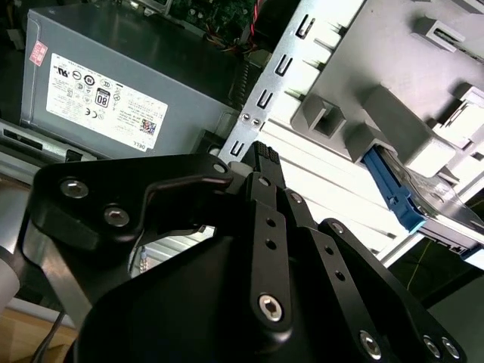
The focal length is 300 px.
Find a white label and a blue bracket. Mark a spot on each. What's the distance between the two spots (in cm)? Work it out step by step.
White label: at (88, 98), depth ≈ 20.1 cm
Blue bracket: at (395, 194), depth ≈ 26.8 cm
Offset across the image ≈ 25.3 cm
Depth offset = 26.8 − 20.1 = 6.7 cm
Distance = √(offset across the image² + depth offset²) = √(25.3² + 6.7²) = 26.2 cm
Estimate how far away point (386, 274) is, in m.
0.101
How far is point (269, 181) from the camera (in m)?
0.127
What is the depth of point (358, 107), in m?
0.349
